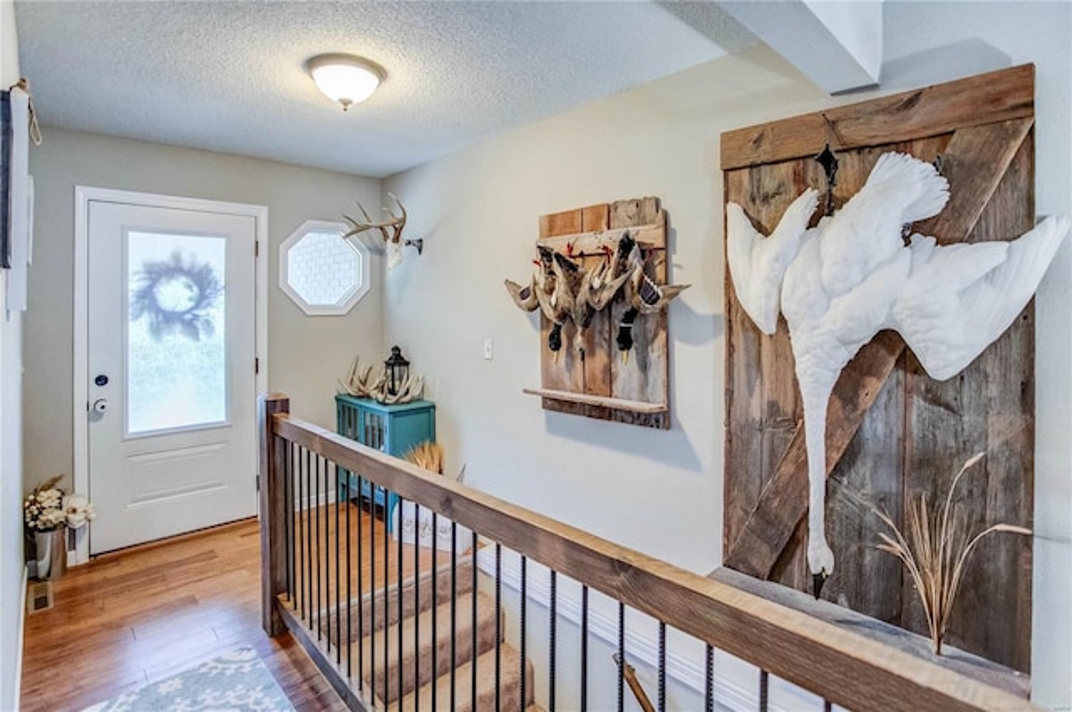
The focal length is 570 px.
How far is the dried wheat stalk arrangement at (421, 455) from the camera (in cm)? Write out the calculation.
Edge pixels: (403, 457), (443, 457)
True span ≈ 25.1 cm
Span in the image = 443 - 403 = 40 px
Distance from the camera = focal length · true span / span in the image = 570 · 25.1 / 40 = 357.7 cm
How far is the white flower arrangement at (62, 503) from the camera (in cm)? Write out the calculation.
Edge pixels: (23, 507), (93, 507)
True span ≈ 35.7 cm
Span in the image = 93 - 23 = 70 px
Distance from the camera = focal length · true span / span in the image = 570 · 35.7 / 70 = 290.7 cm
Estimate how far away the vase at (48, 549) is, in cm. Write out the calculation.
Edge pixels: (50, 530), (52, 578)
True span ≈ 24.7 cm
Span in the image = √((52 - 50)² + (578 - 530)²) = 48 px
Distance from the camera = focal length · true span / span in the image = 570 · 24.7 / 48 = 293.3 cm
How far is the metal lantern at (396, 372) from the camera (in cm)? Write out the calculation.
Edge pixels: (392, 346), (398, 393)
True span ≈ 33.5 cm
Span in the image = √((398 - 392)² + (393 - 346)²) = 47 px
Distance from the camera = focal length · true span / span in the image = 570 · 33.5 / 47 = 406.3 cm
